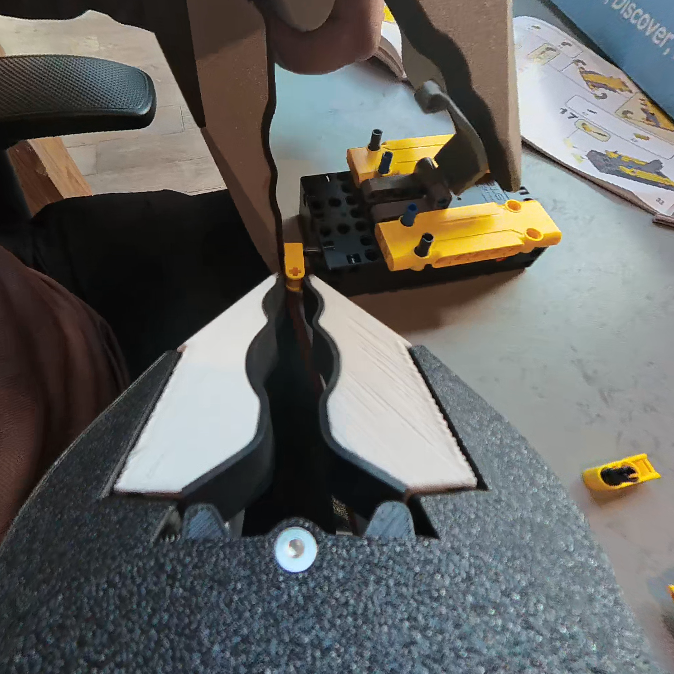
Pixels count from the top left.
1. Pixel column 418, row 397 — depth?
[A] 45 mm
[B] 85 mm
[B]
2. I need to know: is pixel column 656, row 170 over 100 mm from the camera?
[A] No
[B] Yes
[B]
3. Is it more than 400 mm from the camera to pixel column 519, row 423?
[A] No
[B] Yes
[A]
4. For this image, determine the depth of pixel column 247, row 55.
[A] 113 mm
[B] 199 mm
[A]
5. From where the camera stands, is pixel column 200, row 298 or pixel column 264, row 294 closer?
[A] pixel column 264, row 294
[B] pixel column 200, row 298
[A]
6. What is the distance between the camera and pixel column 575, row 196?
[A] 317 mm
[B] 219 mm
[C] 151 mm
[B]
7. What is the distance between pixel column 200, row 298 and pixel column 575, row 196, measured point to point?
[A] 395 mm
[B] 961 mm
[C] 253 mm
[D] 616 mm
[C]
